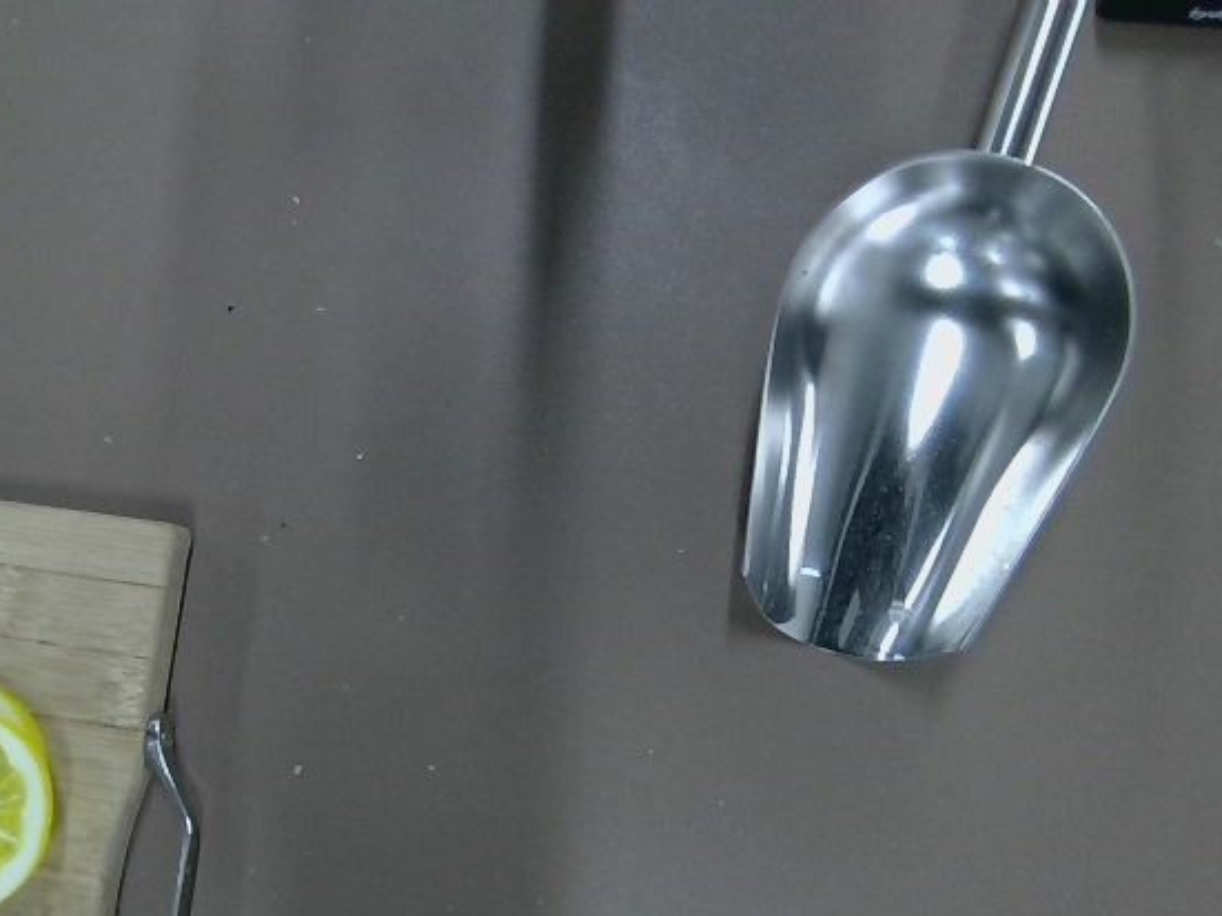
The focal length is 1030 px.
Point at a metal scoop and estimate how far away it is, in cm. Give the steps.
Location: (952, 333)
Endpoints: (780, 295), (1126, 355)
Apparent span = sqrt((1126 - 780)^2 + (355 - 295)^2) = 351 px
True span: about 9.6 cm
Depth = focal length * true span / apparent span = 1030 * 9.6 / 351 = 28.2 cm
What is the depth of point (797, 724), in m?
0.32
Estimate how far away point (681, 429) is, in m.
0.33
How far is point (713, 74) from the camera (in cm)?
34.5
